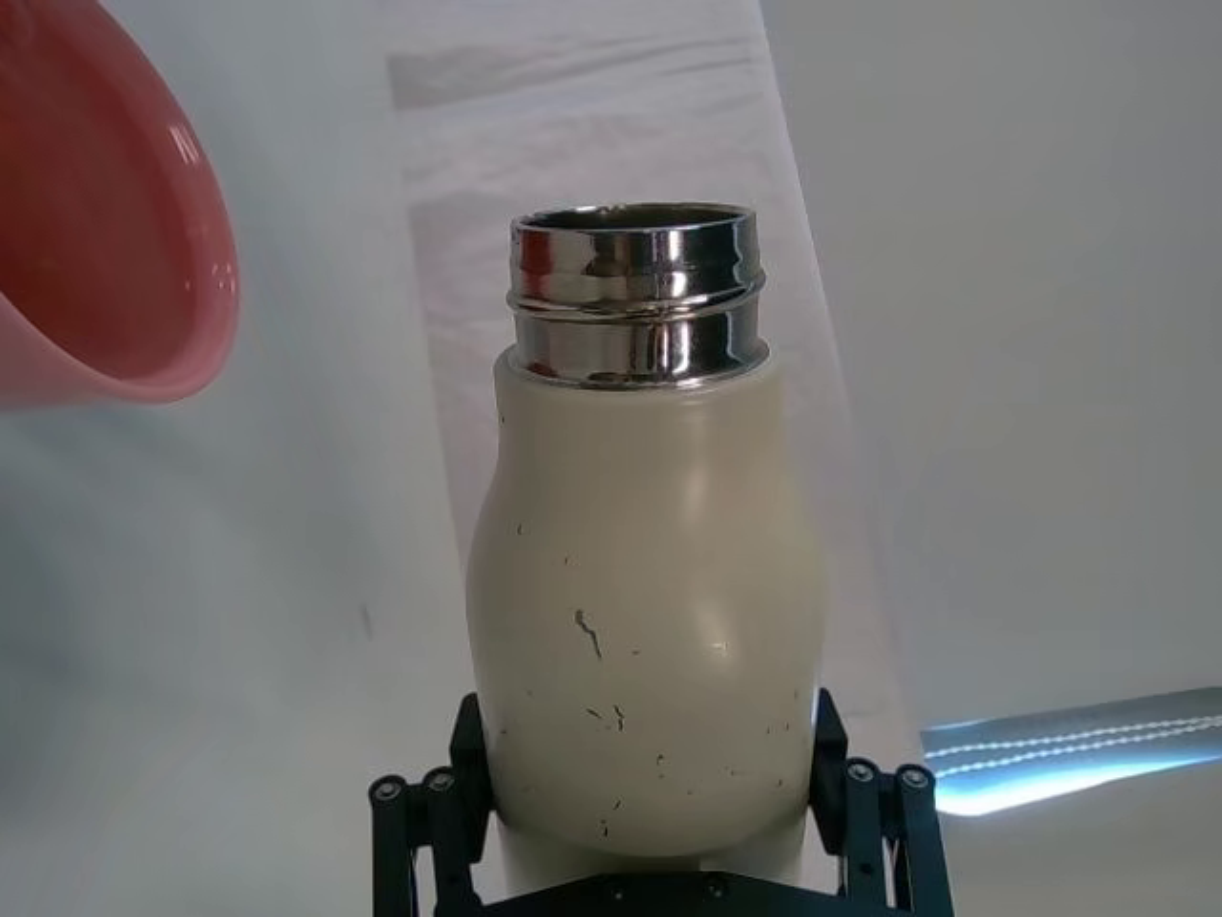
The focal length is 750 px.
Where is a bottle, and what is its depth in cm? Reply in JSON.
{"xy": [646, 583], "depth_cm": 12.1}
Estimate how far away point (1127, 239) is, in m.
0.643
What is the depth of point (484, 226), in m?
0.622
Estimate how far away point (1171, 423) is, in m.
0.661
